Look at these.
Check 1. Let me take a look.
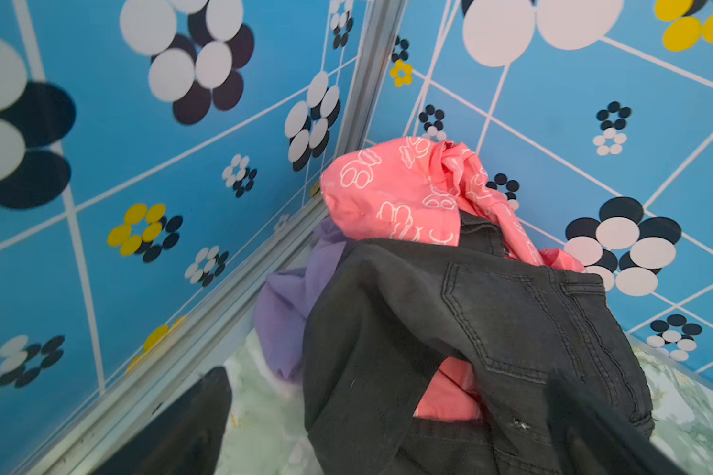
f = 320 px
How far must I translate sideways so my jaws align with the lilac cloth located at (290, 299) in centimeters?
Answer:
10.0 centimeters left
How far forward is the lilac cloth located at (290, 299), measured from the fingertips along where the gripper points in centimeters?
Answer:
22.3 centimeters
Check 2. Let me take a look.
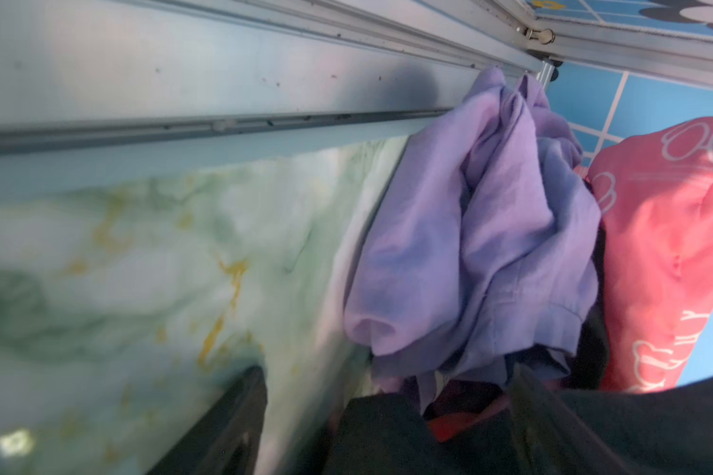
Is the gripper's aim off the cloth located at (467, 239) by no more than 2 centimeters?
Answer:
no
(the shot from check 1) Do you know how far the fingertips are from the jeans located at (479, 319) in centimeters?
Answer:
21.3 centimeters
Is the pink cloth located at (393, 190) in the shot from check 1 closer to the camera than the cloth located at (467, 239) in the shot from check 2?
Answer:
no
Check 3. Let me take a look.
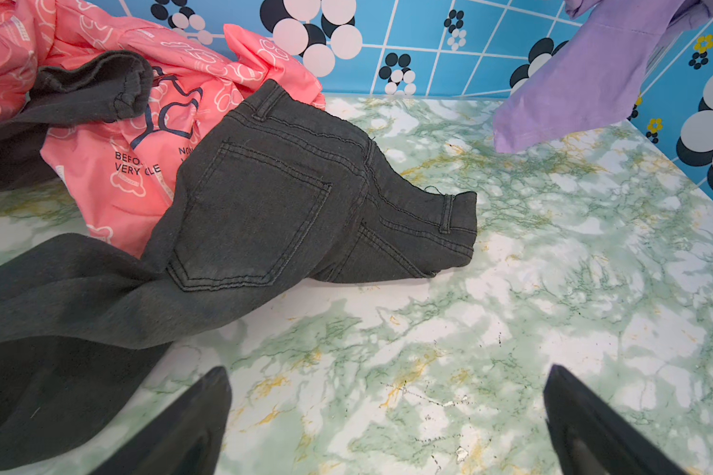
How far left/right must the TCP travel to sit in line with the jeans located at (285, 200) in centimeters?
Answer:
8.9 centimeters left
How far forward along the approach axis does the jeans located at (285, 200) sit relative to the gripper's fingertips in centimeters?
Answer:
22.1 centimeters
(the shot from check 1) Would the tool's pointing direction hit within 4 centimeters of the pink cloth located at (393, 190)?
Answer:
no
